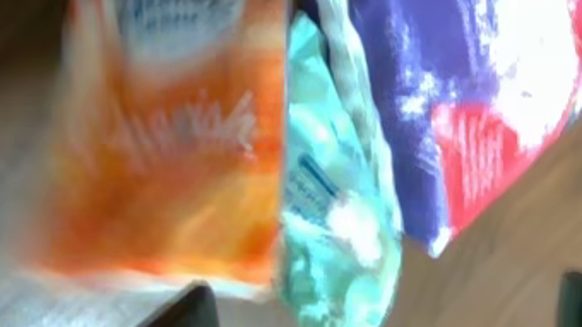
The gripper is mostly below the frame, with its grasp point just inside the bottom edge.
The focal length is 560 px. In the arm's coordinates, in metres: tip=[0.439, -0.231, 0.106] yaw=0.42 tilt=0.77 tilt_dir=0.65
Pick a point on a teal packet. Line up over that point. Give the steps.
Teal packet: pixel (339, 211)
Spot straight below the gripper: (134, 163)
Gap right in the image ≈ 0.053 m
Gap up in the image ≈ -0.021 m
Image right, in the arm's axes = (cos(yaw), sin(yaw)) = (cos(0.42), sin(0.42)) = (0.913, 0.408)
Image up, in the arm's axes = (-sin(yaw), cos(yaw)) = (-0.408, 0.913)
Move = gap right · image right + gap up · image up = 0.053 · (0.913, 0.408) + (-0.021) · (-0.408, 0.913) = (0.057, 0.002) m
Goal = tip + move = (0.439, -0.231) + (0.057, 0.002) = (0.496, -0.229) m
Length of the move = √(0.057² + 0.002²) = 0.057 m
Already lined up (within 0.02 m)? 0.057 ≥ 0.02, so no
